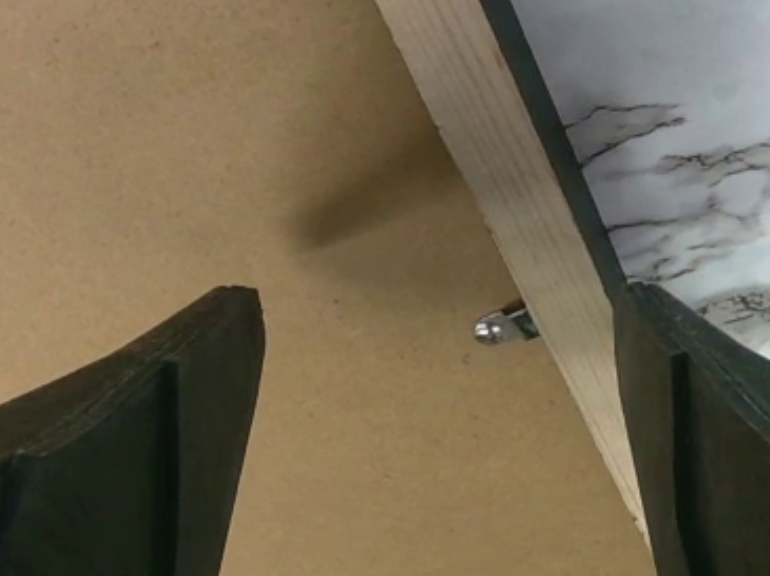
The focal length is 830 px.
Along the direction of approach, how far does the brown backing board located at (102,85) lie ahead of the tips? Use meters. Roughly is fine.
0.04m

Operator question: is the brown backing board located at (102,85) on the right of the gripper?
no

